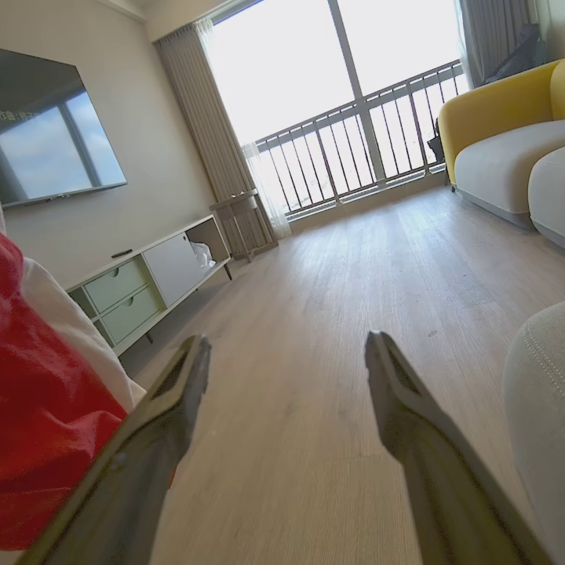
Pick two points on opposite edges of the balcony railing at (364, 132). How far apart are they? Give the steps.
Physical size ≈ 75.5 cm
Edges: (353, 102), (385, 187)
Size in the image = √((385 − 353)² + (187 − 102)²) = 91 px
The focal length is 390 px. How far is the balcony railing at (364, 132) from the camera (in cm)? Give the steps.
Distance from the camera = focal length × physical size / size in the image = 390 × 75.5 / 91 = 323.6 cm
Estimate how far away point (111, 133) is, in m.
2.424
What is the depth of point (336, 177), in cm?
344.4
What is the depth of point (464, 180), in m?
2.244
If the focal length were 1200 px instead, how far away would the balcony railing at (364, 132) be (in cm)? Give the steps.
Distance from the camera = focal length × physical size / size in the image = 1200 × 75.5 / 91 = 995.6 cm
